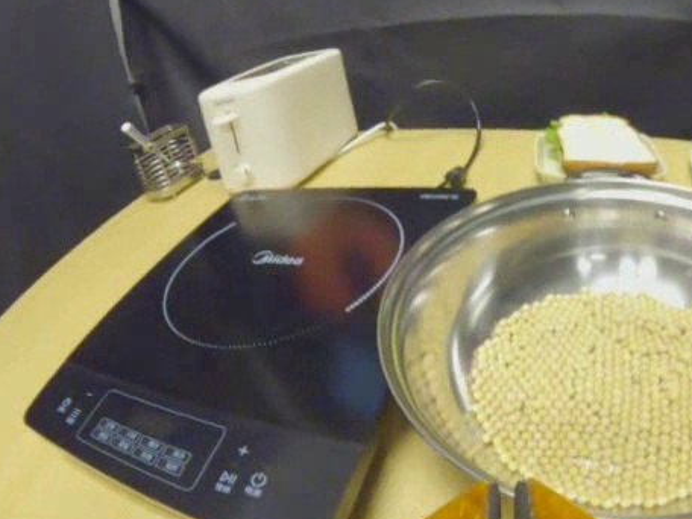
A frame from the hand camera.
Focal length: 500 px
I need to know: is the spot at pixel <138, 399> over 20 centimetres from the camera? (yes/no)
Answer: yes
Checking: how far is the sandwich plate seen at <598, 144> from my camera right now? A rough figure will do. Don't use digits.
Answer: fifty centimetres
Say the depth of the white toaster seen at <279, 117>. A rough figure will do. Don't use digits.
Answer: fifty-five centimetres
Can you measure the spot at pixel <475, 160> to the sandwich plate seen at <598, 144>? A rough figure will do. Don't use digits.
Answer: sixteen centimetres
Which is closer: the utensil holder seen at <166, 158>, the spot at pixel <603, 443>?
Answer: the spot at pixel <603, 443>
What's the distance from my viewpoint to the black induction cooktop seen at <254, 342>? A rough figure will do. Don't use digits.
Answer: thirty centimetres
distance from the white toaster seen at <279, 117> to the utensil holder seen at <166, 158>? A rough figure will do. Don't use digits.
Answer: twenty-two centimetres
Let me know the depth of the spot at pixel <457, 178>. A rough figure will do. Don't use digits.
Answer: fifty-two centimetres
